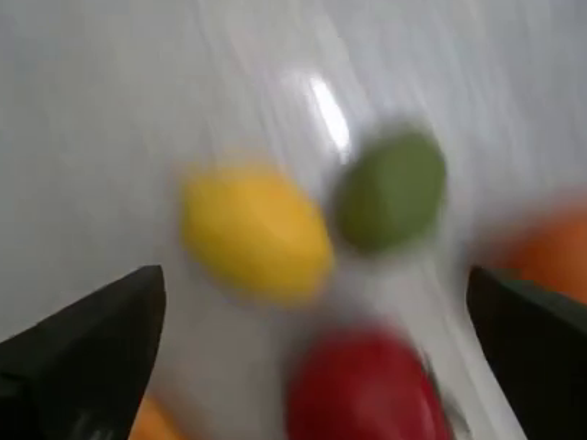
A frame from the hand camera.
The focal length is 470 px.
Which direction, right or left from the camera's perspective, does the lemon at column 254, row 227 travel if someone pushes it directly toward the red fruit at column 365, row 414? right
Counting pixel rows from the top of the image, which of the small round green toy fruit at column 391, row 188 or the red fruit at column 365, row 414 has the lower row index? the small round green toy fruit
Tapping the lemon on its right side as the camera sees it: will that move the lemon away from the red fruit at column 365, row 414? yes
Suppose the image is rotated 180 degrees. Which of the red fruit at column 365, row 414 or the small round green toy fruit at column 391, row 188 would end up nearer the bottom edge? the small round green toy fruit
